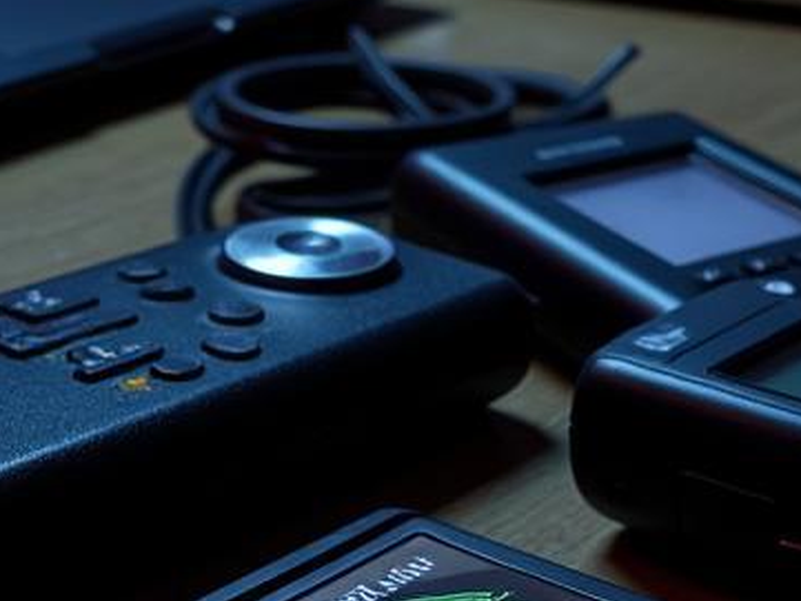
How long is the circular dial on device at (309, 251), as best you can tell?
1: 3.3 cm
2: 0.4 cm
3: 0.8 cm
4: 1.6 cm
1

